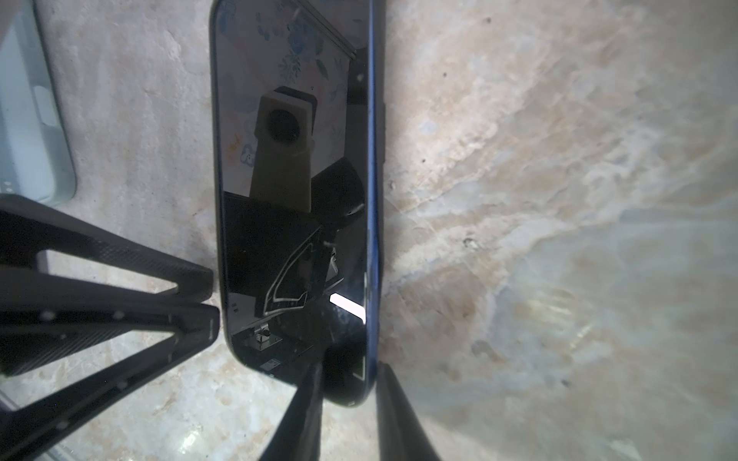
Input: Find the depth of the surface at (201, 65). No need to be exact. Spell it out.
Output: five inches
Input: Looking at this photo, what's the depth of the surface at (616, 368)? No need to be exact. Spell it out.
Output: three inches
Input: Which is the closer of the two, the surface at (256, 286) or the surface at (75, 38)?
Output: the surface at (256, 286)
